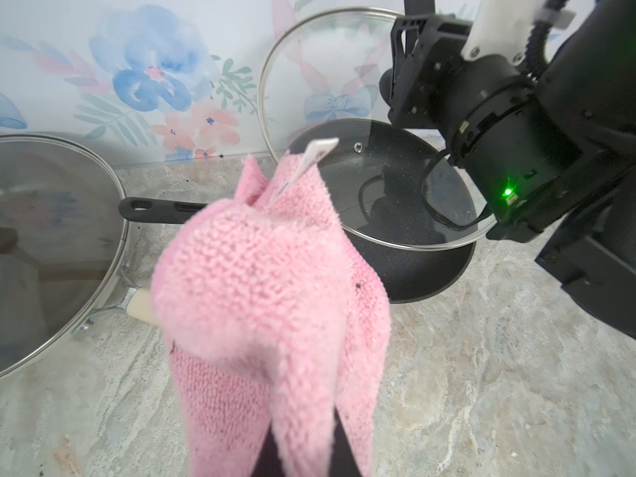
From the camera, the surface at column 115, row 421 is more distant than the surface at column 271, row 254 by two hundred thirty millimetres.
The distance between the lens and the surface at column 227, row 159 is five hundred seventeen millimetres.
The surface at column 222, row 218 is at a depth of seventy millimetres.
